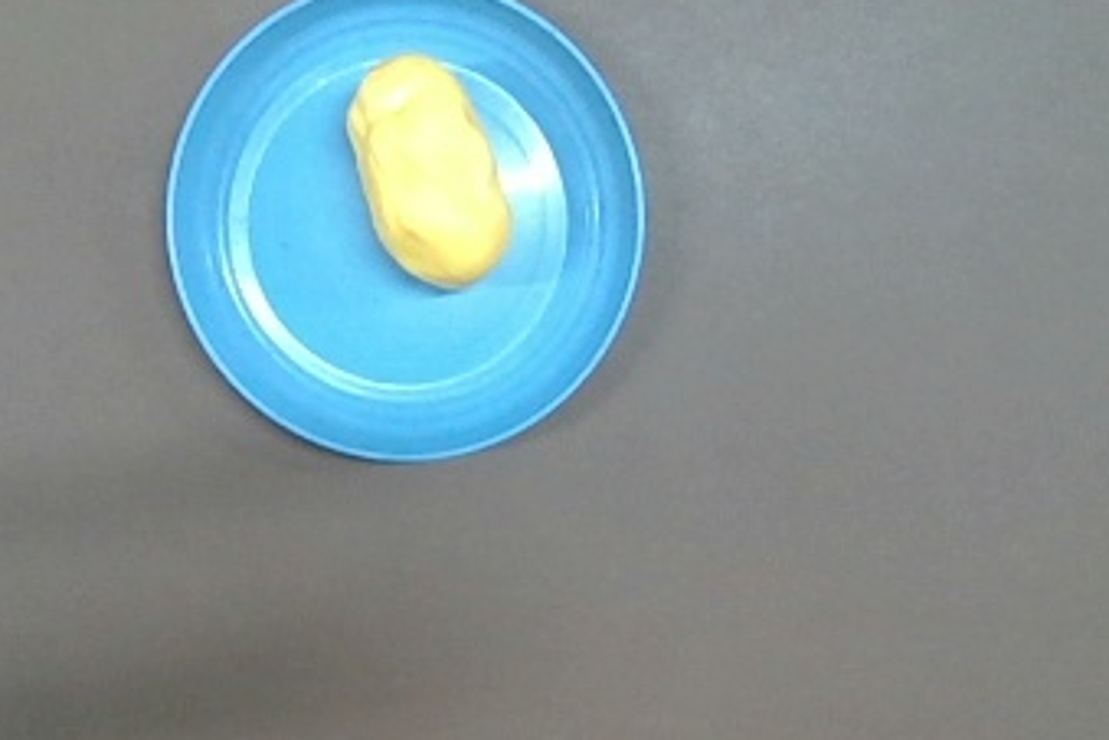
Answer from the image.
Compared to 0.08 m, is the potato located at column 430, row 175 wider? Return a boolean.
false
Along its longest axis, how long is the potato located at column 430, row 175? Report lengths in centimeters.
9.4 cm
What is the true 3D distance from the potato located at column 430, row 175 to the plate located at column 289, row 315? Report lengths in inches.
3.6 in
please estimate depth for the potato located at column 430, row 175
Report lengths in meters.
0.496 m
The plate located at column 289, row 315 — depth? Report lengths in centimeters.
54.4 cm
